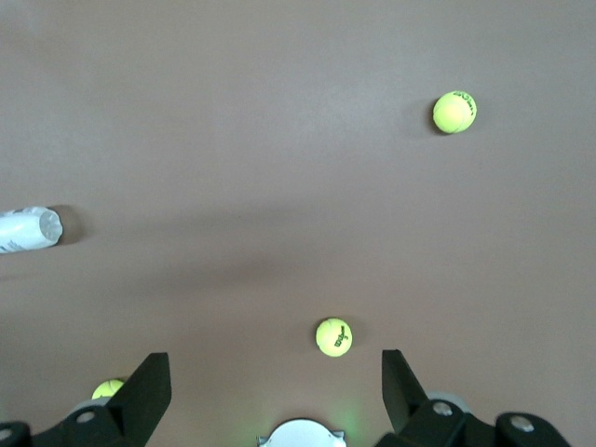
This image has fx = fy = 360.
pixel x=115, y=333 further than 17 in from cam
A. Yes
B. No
A

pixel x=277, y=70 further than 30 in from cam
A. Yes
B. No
B

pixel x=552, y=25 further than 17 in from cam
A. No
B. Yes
B

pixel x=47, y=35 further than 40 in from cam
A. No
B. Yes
A

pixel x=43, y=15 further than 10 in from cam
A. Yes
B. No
A

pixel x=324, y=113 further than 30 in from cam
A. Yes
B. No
B

